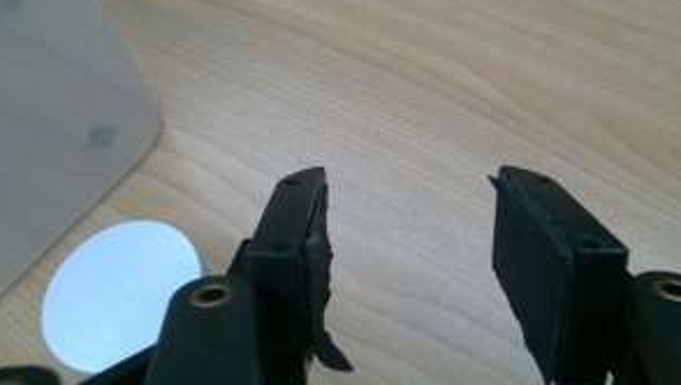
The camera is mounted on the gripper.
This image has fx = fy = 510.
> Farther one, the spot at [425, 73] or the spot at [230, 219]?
The spot at [425, 73].
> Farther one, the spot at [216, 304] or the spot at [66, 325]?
The spot at [66, 325].
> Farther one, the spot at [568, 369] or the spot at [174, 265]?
The spot at [174, 265].
